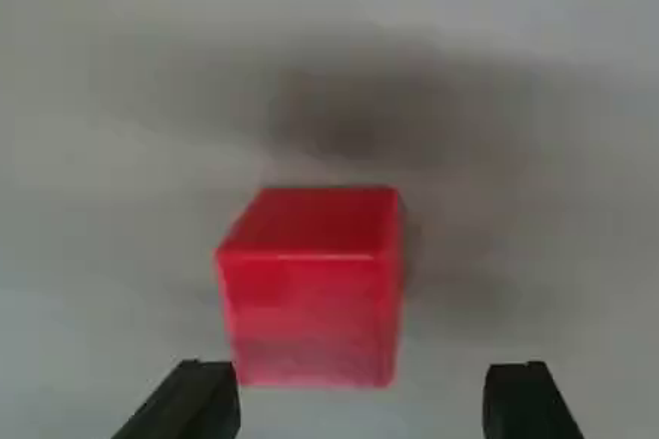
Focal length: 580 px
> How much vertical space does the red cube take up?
Roughly 0.051 m.
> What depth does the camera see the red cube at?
Roughly 0.160 m.
